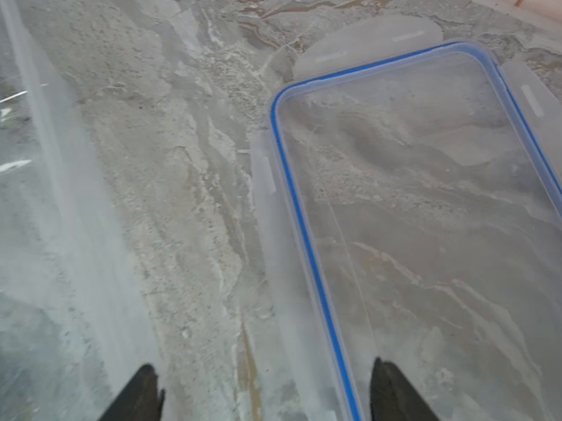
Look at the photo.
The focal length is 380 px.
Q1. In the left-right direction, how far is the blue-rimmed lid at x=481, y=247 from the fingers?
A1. right 12.1 cm

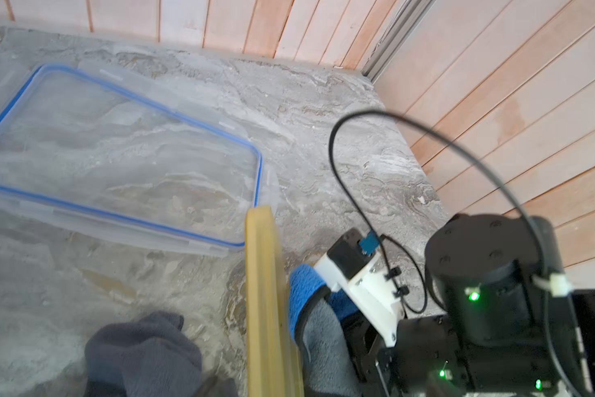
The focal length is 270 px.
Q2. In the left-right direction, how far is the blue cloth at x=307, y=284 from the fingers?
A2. left 1.5 cm

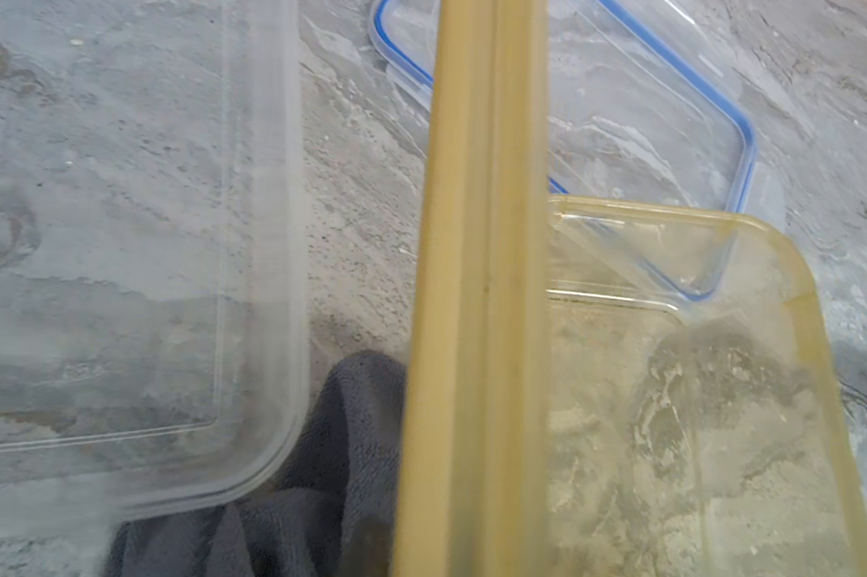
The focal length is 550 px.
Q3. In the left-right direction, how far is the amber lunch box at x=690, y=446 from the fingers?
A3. right 12.8 cm

